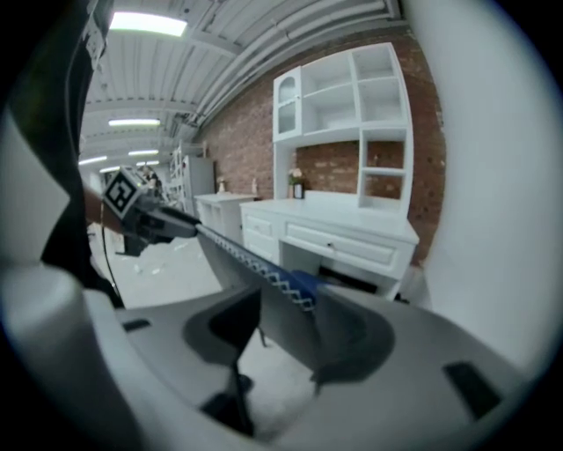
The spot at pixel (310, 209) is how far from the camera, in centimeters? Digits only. 74
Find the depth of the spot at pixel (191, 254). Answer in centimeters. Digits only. 155
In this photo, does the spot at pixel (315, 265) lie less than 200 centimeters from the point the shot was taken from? yes
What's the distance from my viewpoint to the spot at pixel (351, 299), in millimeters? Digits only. 74
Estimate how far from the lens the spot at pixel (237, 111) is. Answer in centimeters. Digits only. 169
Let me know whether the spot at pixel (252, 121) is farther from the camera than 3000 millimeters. no
